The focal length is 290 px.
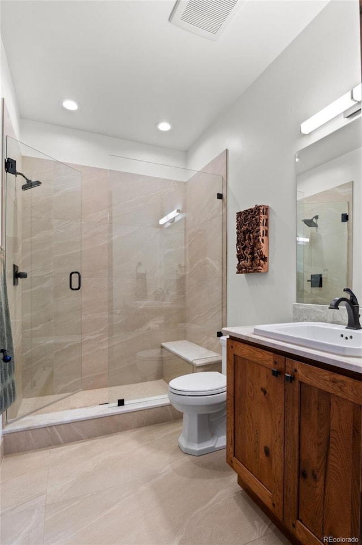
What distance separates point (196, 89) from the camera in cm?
239

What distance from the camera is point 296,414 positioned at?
1130mm

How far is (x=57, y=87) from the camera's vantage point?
2365 millimetres

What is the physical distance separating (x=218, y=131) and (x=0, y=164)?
193 centimetres

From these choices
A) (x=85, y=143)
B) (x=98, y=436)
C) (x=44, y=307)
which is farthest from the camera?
(x=85, y=143)

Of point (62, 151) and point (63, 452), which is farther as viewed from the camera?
point (62, 151)

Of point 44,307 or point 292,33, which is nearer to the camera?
point 292,33

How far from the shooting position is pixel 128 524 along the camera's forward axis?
1.36 meters

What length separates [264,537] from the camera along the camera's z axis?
1293 mm

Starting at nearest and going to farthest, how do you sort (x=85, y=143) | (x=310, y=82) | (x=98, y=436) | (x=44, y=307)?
(x=310, y=82) < (x=98, y=436) < (x=44, y=307) < (x=85, y=143)

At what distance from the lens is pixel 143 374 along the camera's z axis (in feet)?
8.85

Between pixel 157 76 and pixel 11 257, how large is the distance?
1790 mm

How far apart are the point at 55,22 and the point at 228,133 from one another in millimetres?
1521

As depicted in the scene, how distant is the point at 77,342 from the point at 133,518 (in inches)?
69.0

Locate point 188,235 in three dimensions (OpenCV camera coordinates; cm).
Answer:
(8, -37, 289)

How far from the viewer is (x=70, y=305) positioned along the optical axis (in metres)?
2.84

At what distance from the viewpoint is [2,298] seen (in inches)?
62.2

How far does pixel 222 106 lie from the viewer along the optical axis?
2625 mm

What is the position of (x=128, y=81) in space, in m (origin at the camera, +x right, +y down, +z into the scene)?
(-0.42, -1.52, 2.31)

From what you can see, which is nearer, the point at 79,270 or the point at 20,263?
the point at 20,263

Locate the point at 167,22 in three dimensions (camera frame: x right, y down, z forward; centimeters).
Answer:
(-9, -153, 177)

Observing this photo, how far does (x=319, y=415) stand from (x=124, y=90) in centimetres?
264

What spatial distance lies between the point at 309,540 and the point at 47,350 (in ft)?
7.56
